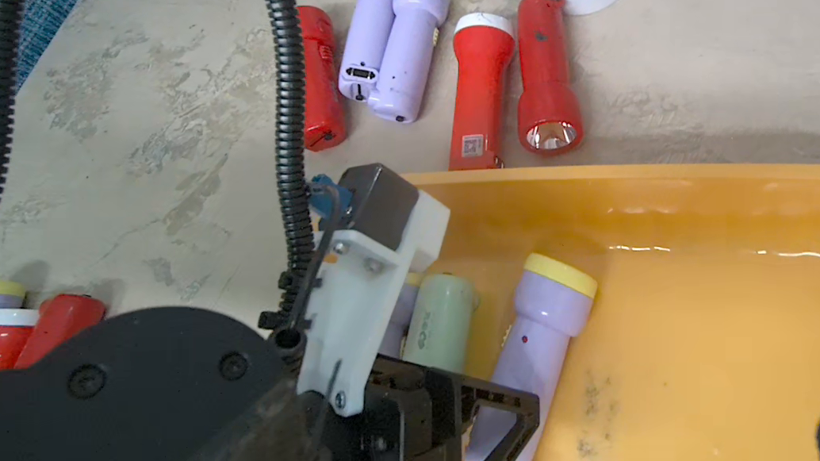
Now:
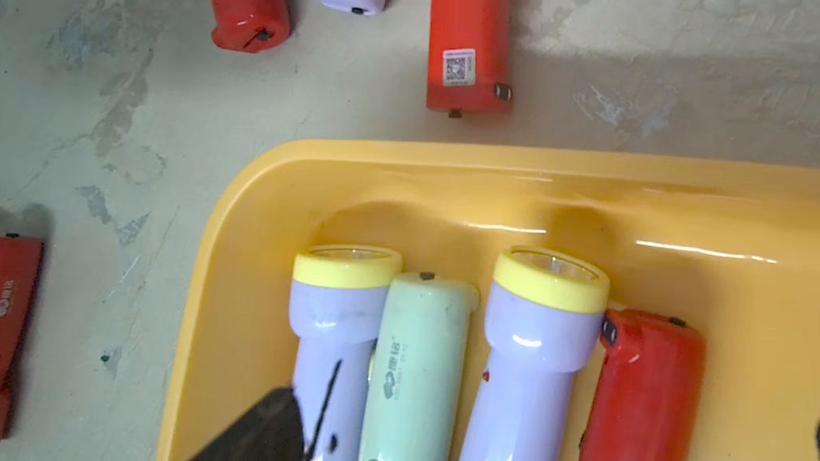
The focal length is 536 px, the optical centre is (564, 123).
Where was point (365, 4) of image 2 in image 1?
[406, 114]
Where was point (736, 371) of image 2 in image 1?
[650, 325]
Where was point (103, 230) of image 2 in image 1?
[166, 291]
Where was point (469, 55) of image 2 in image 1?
[480, 138]
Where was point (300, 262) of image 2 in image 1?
hidden
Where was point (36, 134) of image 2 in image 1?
[110, 222]
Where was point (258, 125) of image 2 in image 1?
hidden
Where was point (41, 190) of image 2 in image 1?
[109, 266]
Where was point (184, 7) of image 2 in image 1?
[258, 124]
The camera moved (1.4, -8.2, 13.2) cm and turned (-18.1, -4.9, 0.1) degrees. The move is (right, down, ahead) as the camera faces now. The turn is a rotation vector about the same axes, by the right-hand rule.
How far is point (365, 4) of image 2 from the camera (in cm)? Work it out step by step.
Match in image 1: (406, 114)
Lens distortion: small
With the camera's turn undone = (406, 114) rotated by (18.1, 4.9, -0.1) degrees = (447, -60)
Disparity in x = 447 - 365 = 82 px
Pixels from centre = 447 - 564 = -117 px
Depth = (focal length * move right - pixels from centre * move ahead) / disparity = (536 * 1.4 - (-117) * 13.2) / 82 = (750.4 - (-1544.4)) / 82 = 2294.8 / 82 = 28.0 cm
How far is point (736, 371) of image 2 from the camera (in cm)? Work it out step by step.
Match in image 1: (650, 325)
Lens distortion: small, but non-square pixels can throw off triangulation
Estimated depth: about 20.9 cm
